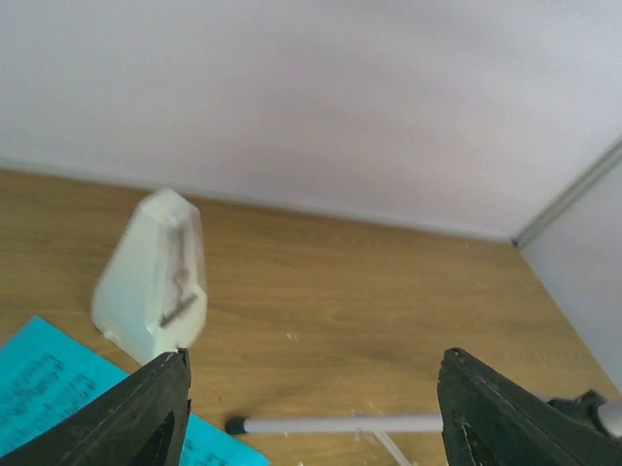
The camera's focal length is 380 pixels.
The tripod leg at 330,423 has a depth from the camera of 347 mm.
The scene depth at pixel 572,129 is 730 mm.
For the white pyramid metronome at 154,277 versus pixel 538,183, closer to the camera is the white pyramid metronome at 154,277.
From the viewpoint of this photo, pixel 484,216 is 873 mm away.
Of pixel 102,399 and pixel 493,219, the more remote from the camera is pixel 493,219.
The direct distance between the white pyramid metronome at 154,277 and the tripod leg at 330,423 works out to 211 mm.
The estimated distance from pixel 572,129 to pixel 538,183 is 134 mm.
A straight line from pixel 102,399 to pixel 390,208 would be 751 mm long.
